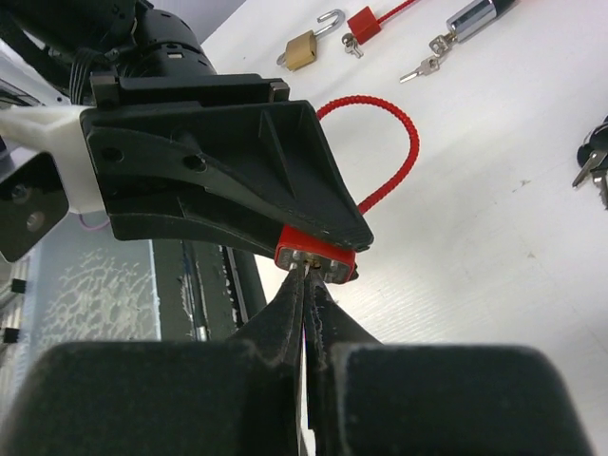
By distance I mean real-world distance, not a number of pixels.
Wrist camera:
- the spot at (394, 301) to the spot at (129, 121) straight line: 252 mm
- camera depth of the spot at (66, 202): 182 mm
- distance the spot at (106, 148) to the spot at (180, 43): 100 mm
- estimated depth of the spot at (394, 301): 322 mm
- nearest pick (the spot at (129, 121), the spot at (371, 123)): the spot at (129, 121)
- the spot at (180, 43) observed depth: 211 mm
